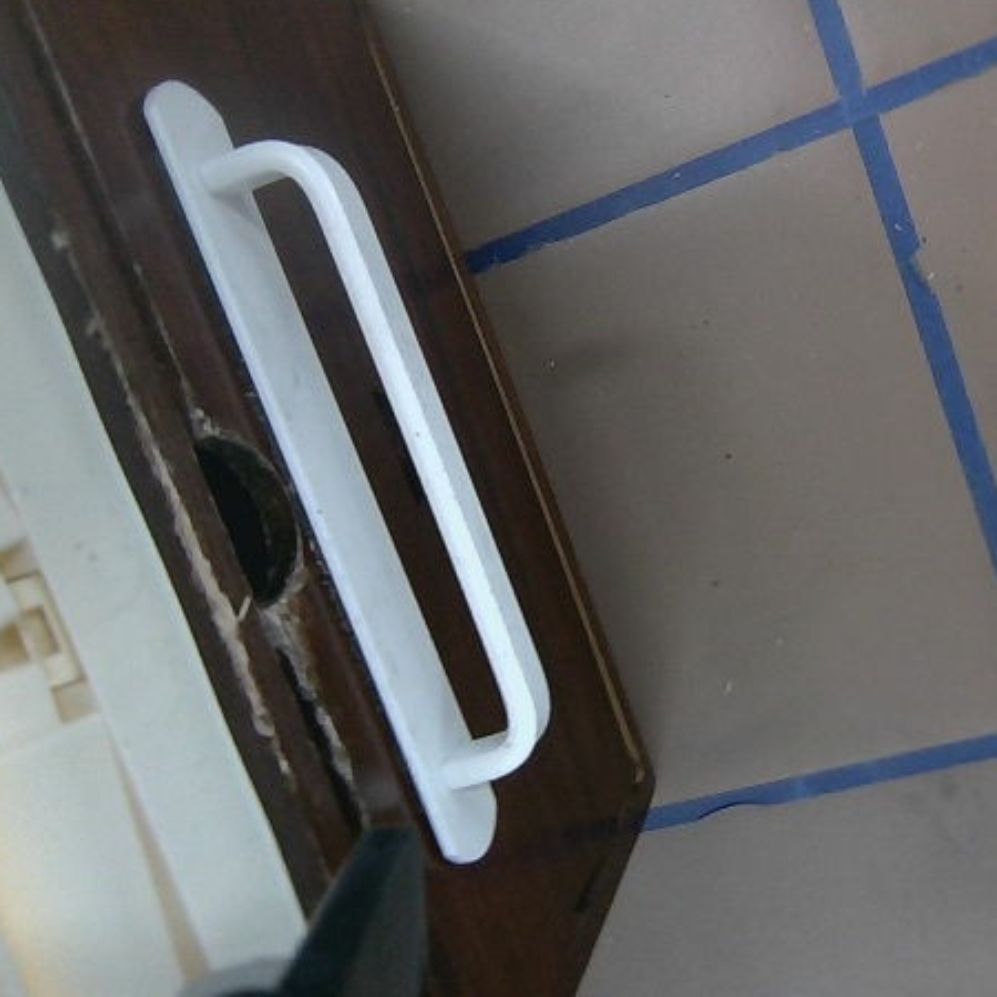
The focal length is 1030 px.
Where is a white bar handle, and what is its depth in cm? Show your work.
Position in the image: (216, 176)
Endpoints: (248, 144), (502, 775)
Size in the image = sqrt((502 - 248)^2 + (775 - 144)^2) = 680 px
Actual size: about 16.4 cm
Depth = focal length * actual size / size in the image = 1030 * 16.4 / 680 = 24.8 cm
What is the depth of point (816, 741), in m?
0.414
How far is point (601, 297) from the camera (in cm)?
39.7
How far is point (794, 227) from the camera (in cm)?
37.5
